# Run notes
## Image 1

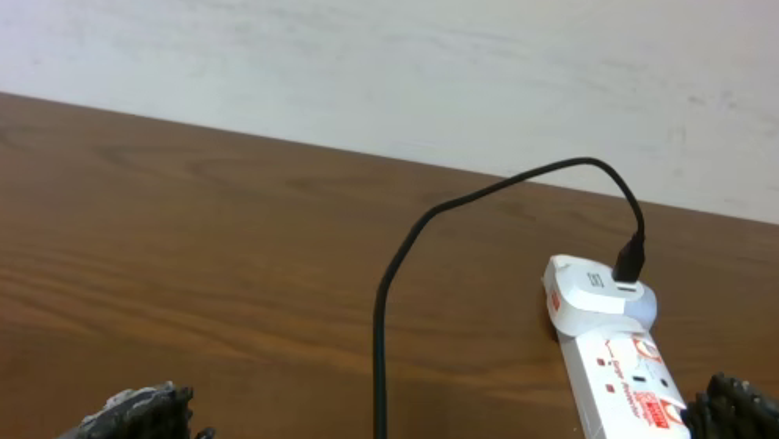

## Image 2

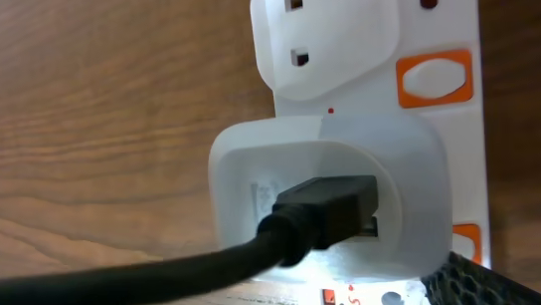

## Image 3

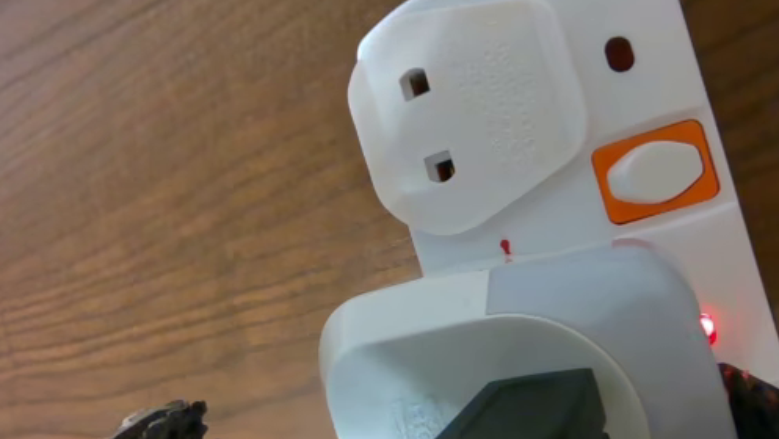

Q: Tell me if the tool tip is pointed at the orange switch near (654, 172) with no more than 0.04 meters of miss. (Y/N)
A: N
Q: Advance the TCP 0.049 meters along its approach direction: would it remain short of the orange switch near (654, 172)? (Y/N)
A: N
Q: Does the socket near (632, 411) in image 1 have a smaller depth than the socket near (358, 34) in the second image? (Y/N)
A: N
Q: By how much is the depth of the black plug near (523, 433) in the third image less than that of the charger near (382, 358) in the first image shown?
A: 0.272 meters
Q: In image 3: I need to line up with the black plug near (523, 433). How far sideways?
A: 0.010 meters right
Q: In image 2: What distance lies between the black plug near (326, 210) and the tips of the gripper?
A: 0.053 meters
